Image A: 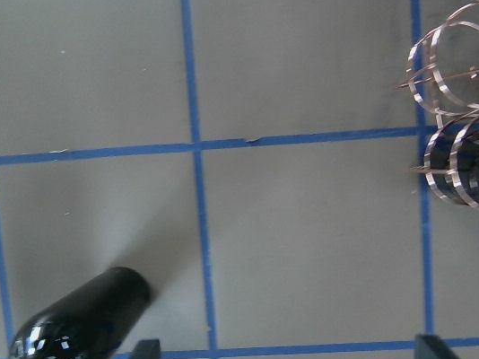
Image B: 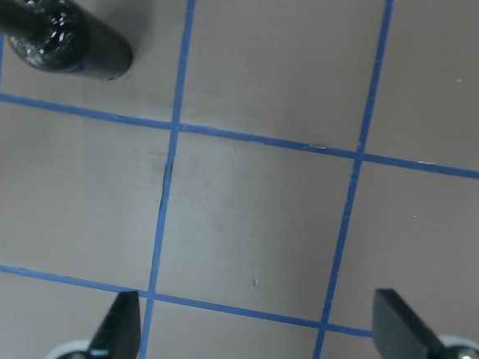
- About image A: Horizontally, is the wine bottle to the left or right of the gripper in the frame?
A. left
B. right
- A
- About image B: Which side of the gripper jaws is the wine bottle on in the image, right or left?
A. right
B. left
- B
